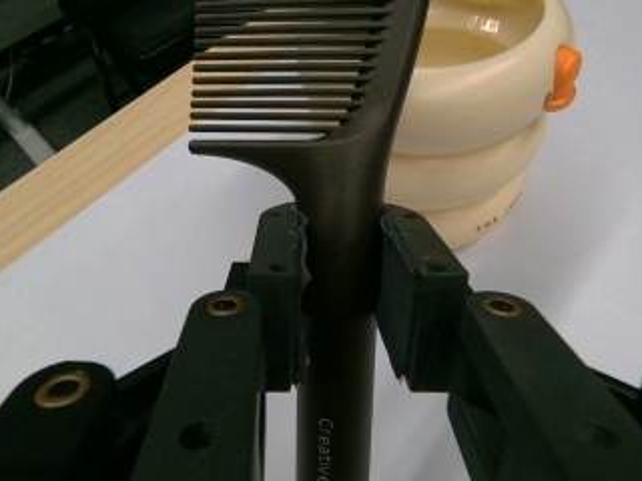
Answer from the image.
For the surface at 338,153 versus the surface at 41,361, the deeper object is the surface at 41,361.
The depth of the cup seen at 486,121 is 0.14 meters.
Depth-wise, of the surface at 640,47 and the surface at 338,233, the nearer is the surface at 338,233.
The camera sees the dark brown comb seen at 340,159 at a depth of 0.10 meters.
